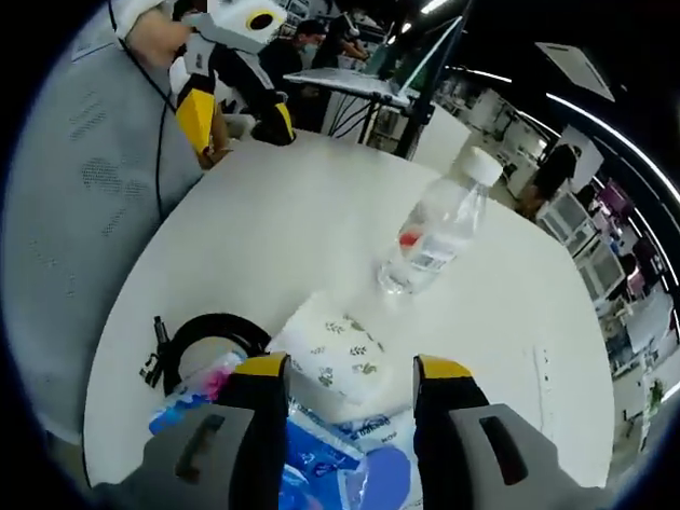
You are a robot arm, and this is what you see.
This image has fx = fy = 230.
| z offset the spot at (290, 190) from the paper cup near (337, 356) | 192 mm |
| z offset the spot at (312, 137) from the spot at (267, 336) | 290 mm |
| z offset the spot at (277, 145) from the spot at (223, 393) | 343 mm |
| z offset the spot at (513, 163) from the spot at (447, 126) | 1501 mm |
